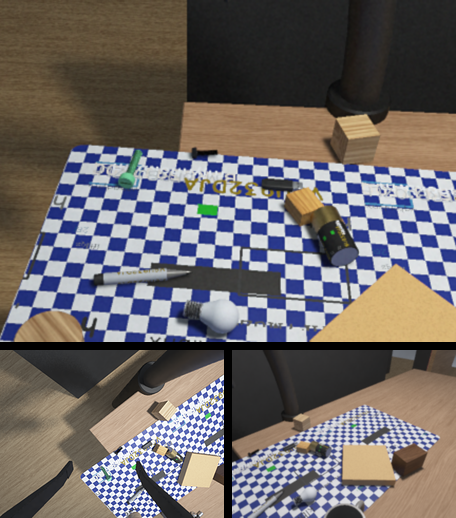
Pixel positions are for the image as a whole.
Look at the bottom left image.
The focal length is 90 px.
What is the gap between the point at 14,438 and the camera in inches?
33.62

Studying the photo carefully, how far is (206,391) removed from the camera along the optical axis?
0.325 m

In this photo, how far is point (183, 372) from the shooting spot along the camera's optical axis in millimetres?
161

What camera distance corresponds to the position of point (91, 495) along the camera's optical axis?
3.502ft

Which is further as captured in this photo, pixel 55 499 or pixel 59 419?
pixel 55 499

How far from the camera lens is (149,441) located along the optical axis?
33.1cm

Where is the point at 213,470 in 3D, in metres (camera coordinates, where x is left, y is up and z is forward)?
(-0.404, -0.143, 0.370)

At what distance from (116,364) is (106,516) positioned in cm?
162.8

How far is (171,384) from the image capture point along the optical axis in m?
0.308

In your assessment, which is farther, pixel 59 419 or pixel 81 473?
pixel 81 473

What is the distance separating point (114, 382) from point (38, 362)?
2.228 feet

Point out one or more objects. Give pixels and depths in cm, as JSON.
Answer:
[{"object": "block", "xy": [164, 411], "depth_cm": 27.5}, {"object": "battery", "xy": [174, 455], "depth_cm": 32.1}, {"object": "bolt", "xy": [118, 451], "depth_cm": 31.9}, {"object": "box", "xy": [198, 469], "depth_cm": 36.0}, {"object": "USB stick", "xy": [148, 444], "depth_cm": 32.8}, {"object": "marker", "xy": [135, 496], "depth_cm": 36.2}]

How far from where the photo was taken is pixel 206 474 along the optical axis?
0.370 meters

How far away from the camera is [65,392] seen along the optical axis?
0.832 meters

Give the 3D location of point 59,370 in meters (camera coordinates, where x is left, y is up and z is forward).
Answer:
(0.213, 0.258, 0.379)

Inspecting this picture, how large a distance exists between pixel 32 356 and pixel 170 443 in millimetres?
513

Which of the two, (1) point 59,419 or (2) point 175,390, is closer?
(2) point 175,390

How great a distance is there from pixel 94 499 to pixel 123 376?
1350mm
